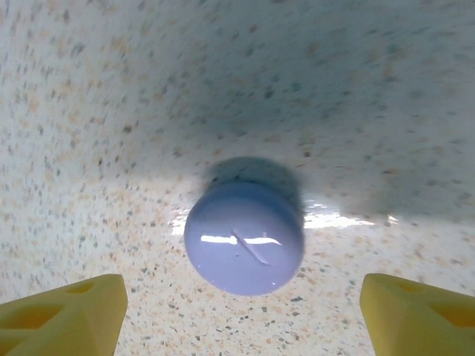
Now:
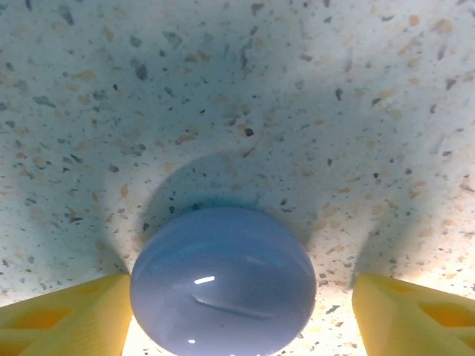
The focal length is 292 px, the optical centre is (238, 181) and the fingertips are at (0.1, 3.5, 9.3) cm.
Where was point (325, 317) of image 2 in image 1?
[289, 302]
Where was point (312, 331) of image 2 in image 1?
[274, 310]
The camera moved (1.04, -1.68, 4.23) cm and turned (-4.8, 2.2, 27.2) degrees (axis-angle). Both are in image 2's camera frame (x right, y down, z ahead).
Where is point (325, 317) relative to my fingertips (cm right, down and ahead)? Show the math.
Same point in image 1: (289, 302)
Lens distortion: small
With the camera's turn undone = (289, 302) rotated by (4.8, -2.2, -27.2) degrees = (319, 242)
Disparity in y = 242 − 317 = -75 px
Pixels from centre = 242 − 181 = 61 px
Depth = (focal length × move down − pixels from centre × move ahead) / disparity = (292 × (-1.68) − 61 × 4.23) / (-75) = (-490.56 − 258.03) / (-75) = -748.59 / (-75) = 10.0 cm
Right of the camera = (x − centre x) × depth / focal length = (325 − 238) × 10.0 / 292 = 3.0 cm
Down from the camera = (y − centre y) × depth / focal length = (317 − 181) × 10.0 / 292 = 4.7 cm
Offset = (right, down, depth) − fingertips = (3.0, 4.7, 10.0) − (0.1, 3.5, 9.3) = (2.9, 1.2, 0.7) cm
Between the fingers? maybe
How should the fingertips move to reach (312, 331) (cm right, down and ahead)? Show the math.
Same point in image 1: (274, 310)
Lens distortion: small
With the camera's turn undone = (274, 310) rotated by (4.8, -2.2, -27.2) degrees = (310, 255)
Disparity in y = 255 − 331 = -76 px
Pixels from centre = 255 − 181 = 74 px
Depth = (focal length × move down − pixels from centre × move ahead) / disparity = (292 × (-1.68) − 74 × 4.23) / (-76) = (-490.56 − 313.02) / (-76) = -803.58 / (-76) = 10.6 cm
Right of the camera ≈ 2.7 cm
Down from the camera ≈ 5.6 cm
Offset = (right, down, depth) − fingertips = (2.7, 5.6, 10.6) − (0.1, 3.5, 9.3) = (2.6, 2.1, 1.3) cm
Between the fingers? no
